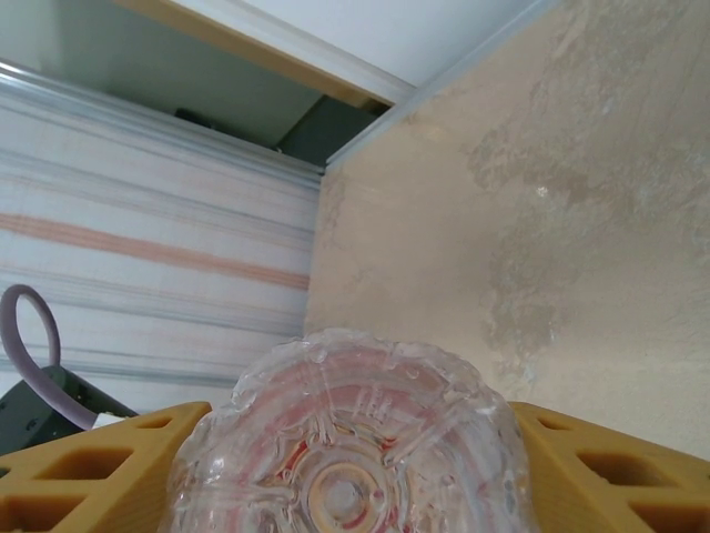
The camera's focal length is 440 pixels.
The spot at pixel (488,152) appears at a camera distance of 21 in.
Between the spot at pixel (553,149) and the spot at pixel (199,462), the one that lies farther from the camera is the spot at pixel (553,149).
Between the spot at pixel (544,54) and the spot at pixel (249,421), the lens is nearest to the spot at pixel (249,421).
The distance of the spot at pixel (488,152) from the spot at pixel (18,154) is about 30 in.
In this image, the depth of the spot at pixel (18,154) is roughly 29 in.
